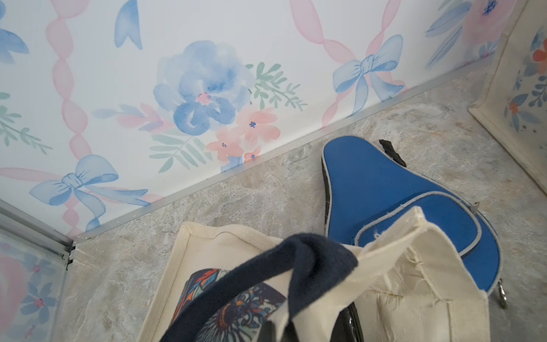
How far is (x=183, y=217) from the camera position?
0.448m

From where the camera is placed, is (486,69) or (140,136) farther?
(486,69)

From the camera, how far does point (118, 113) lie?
39.2 centimetres

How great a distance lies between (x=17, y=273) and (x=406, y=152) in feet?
2.274

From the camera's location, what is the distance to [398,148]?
43.1cm

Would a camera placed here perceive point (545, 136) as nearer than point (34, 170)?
Yes

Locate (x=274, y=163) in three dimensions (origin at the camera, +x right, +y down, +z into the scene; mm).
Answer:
(2, -12, 479)

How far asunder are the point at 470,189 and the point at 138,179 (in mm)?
554

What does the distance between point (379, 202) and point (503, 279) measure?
0.158m

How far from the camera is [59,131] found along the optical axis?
38.3 centimetres

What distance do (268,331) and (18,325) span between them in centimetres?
54.1

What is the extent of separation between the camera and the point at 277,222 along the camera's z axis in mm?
396

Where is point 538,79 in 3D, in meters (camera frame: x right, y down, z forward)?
(0.331, -0.106, 0.312)

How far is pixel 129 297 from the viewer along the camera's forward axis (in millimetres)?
377

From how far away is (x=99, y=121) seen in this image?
0.392 meters

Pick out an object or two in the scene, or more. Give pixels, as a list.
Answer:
- navy handle (254, 271)

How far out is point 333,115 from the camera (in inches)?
20.46

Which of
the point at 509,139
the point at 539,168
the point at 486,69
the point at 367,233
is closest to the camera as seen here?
the point at 367,233
